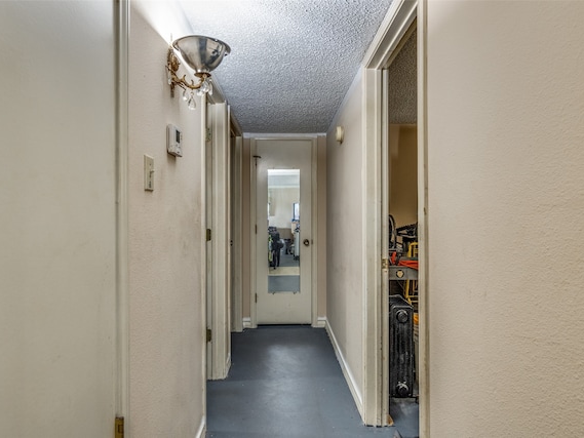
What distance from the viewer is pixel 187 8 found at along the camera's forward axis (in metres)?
1.56

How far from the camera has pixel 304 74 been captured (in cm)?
225

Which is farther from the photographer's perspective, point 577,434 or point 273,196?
point 273,196

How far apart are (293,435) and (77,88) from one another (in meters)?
2.04

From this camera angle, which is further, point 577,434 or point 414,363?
point 414,363

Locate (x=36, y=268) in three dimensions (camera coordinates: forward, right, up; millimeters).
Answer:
(668, -498, -96)

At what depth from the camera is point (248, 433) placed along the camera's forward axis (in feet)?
6.65

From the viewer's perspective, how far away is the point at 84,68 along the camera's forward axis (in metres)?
0.83

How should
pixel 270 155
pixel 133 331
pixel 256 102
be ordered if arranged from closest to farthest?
pixel 133 331 → pixel 256 102 → pixel 270 155

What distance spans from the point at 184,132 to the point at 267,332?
8.79 ft

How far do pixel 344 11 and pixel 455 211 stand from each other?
1080mm

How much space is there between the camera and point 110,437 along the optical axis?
98 centimetres

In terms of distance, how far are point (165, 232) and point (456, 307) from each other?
1.07 metres

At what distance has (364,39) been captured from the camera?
182 cm

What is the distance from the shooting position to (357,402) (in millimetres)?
2305

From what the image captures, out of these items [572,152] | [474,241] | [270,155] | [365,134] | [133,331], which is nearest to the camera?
[572,152]

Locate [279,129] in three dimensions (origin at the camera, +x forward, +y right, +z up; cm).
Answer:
(373, -13, 95)

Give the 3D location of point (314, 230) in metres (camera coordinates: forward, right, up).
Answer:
(4.00, 0.26, -0.13)

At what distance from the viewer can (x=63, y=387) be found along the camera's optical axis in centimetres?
75

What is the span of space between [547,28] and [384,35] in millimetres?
1118

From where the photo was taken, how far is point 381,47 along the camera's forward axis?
1778 mm

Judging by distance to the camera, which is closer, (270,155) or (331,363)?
(331,363)

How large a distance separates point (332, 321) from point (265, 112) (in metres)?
2.13
